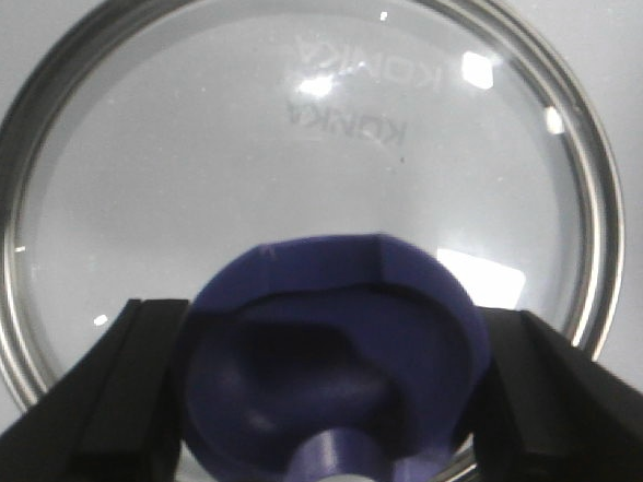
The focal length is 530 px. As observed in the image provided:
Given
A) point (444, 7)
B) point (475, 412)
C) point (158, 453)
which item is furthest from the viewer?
point (444, 7)

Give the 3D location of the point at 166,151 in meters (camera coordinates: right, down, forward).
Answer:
(-0.043, -0.025, 0.148)

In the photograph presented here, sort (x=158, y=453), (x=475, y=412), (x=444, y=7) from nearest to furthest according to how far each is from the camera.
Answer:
(x=158, y=453) → (x=475, y=412) → (x=444, y=7)

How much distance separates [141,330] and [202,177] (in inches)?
2.50

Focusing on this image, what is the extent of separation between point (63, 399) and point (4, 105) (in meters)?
0.097

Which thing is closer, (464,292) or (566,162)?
(464,292)

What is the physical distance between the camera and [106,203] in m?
0.151

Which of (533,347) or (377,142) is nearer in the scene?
(533,347)

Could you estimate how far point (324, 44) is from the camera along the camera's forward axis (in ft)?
0.463

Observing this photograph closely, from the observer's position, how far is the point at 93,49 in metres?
0.138

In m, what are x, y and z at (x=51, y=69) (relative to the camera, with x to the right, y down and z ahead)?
(-0.069, -0.044, 0.138)

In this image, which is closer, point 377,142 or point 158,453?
point 158,453

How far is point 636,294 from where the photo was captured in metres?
0.167

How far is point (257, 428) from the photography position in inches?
4.16

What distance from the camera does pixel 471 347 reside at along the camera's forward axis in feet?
0.331

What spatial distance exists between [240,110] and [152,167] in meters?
0.029

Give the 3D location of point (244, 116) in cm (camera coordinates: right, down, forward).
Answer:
(-2.1, -3.4, 14.6)

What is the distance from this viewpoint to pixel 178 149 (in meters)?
0.148

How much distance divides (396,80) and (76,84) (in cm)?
8.5

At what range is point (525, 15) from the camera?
5.58 inches

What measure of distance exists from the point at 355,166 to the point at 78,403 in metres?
0.095

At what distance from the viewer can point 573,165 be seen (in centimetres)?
15.2
